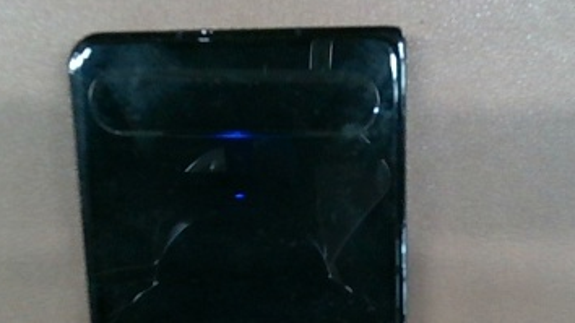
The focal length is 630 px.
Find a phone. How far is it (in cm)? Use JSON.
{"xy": [239, 153], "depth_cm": 13.6}
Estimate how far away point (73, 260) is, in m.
0.145
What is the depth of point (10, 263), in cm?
14.4
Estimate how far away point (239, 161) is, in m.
0.136
